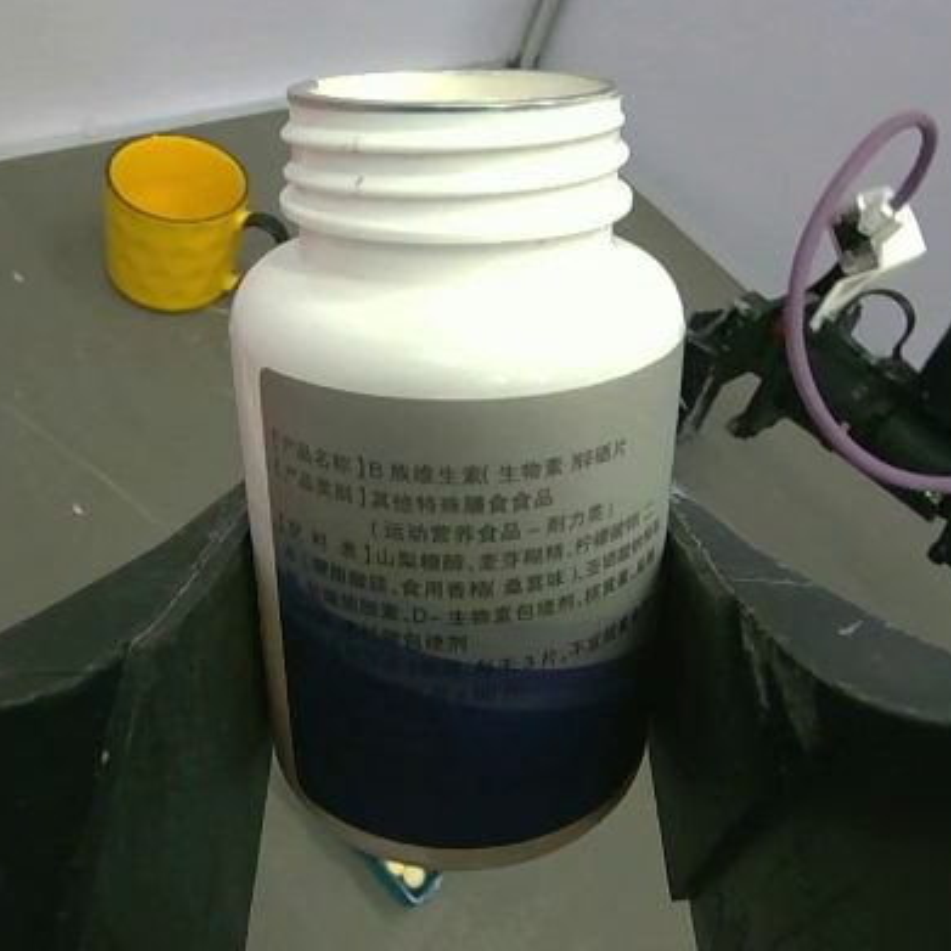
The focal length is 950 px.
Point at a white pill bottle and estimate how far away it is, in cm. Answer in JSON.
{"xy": [456, 353], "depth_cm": 8.7}
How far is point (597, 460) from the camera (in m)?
0.093
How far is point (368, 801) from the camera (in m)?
0.106
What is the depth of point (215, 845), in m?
0.098
